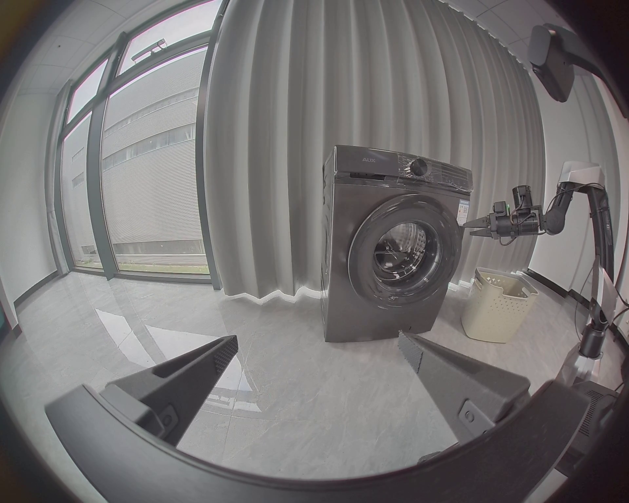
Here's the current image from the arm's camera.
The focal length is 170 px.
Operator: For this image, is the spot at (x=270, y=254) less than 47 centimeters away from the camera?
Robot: No
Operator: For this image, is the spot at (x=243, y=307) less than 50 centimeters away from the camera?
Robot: No
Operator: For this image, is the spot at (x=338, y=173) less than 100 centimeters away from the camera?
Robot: Yes
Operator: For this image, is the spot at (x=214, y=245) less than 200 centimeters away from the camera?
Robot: Yes
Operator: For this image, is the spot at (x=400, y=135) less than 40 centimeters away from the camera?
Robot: No
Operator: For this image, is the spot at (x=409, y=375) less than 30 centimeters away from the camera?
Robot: No
